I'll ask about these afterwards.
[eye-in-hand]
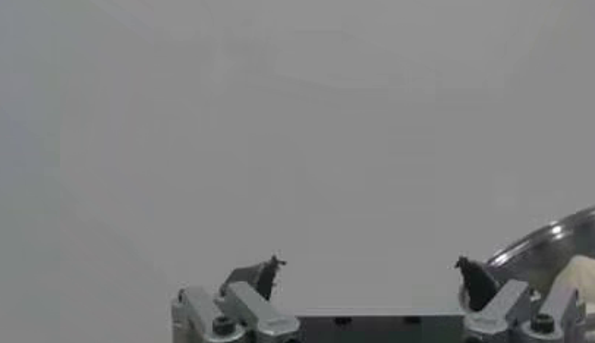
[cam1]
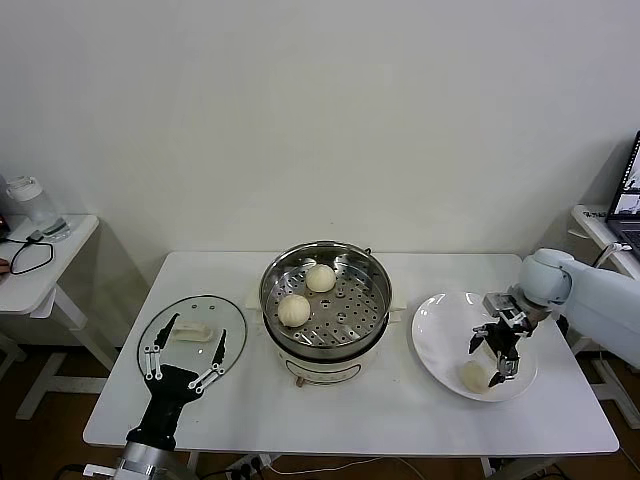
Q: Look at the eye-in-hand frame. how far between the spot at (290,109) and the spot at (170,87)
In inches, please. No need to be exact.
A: 7 inches
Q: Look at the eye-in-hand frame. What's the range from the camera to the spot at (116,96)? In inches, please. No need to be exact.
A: 27 inches
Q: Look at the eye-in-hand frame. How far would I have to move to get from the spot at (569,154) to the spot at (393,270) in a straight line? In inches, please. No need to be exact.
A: 12 inches
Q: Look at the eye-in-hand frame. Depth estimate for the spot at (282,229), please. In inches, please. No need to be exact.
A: 27 inches
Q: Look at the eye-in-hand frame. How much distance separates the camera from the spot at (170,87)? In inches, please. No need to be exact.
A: 27 inches
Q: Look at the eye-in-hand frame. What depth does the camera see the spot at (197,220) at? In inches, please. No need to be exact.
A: 27 inches
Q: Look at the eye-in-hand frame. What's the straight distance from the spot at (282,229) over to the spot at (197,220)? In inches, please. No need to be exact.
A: 5 inches
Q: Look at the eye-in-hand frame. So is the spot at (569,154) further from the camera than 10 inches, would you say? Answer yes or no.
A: yes
